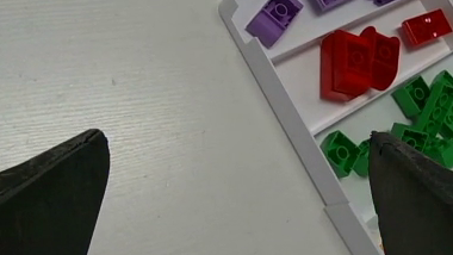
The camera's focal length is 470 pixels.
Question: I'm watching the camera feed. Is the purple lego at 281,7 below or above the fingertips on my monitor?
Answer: Above

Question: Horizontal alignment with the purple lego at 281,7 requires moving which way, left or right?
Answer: Right

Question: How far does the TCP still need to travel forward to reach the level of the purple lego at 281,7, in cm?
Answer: Around 27.9 cm

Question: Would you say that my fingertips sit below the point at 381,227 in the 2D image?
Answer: No

